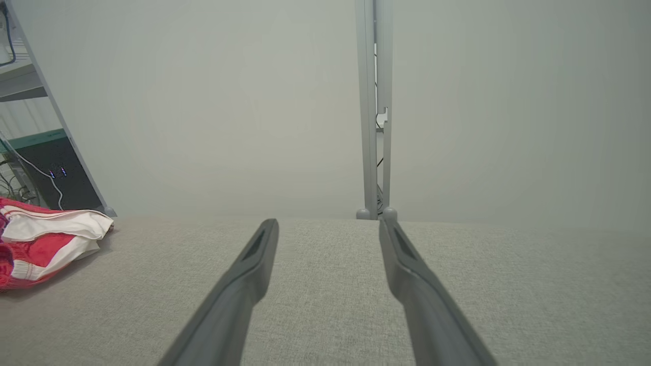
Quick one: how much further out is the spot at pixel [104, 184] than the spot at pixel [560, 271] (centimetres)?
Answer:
Approximately 65.2 cm
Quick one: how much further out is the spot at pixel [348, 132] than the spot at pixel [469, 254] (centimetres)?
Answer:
Approximately 32.4 cm
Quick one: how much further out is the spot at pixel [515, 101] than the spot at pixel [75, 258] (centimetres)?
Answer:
Approximately 16.9 cm
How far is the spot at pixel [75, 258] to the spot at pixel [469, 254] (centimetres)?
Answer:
Approximately 52.4 cm
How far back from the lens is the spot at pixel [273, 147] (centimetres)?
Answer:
Approximately 68.5 cm
